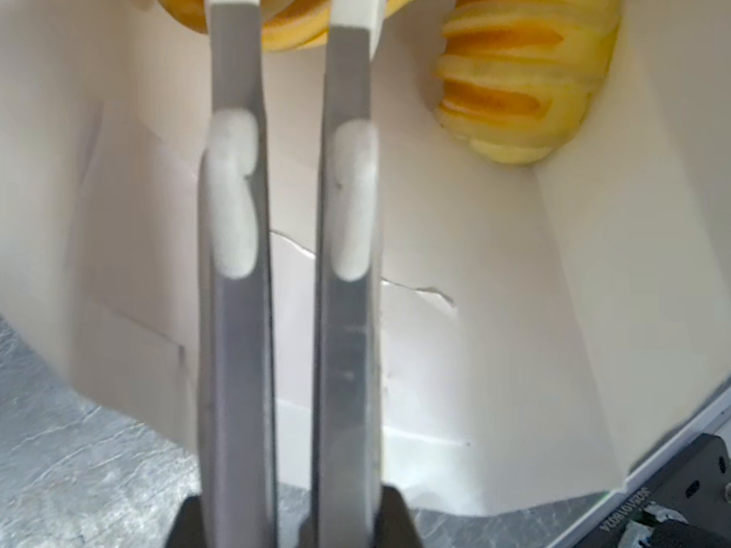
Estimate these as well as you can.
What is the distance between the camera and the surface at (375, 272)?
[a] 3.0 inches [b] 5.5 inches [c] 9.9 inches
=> a
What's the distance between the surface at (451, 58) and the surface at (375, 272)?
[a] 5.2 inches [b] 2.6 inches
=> a
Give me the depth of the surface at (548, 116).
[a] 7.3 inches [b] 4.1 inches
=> a
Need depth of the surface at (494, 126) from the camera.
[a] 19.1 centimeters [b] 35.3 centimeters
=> a
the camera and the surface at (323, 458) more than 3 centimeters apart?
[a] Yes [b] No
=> a
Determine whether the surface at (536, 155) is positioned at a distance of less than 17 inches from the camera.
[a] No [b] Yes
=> b
